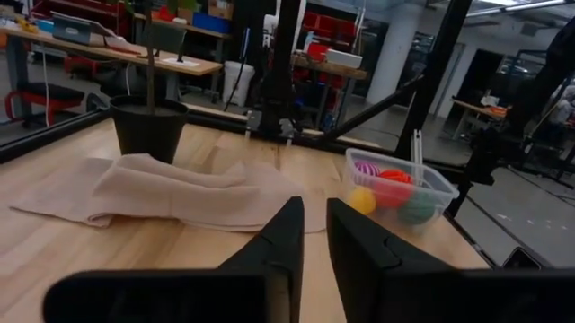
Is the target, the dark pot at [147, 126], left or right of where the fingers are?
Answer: Left, as far as I can tell.
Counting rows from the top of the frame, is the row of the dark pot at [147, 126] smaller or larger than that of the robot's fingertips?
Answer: The row number is smaller for the dark pot at [147, 126].
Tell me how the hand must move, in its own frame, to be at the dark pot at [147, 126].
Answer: It's 22.5 cm left, 4.0 cm down and 33.3 cm forward in the gripper's frame.
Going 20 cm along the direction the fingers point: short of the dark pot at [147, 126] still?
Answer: Yes
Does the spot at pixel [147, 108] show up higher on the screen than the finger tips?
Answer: Yes.
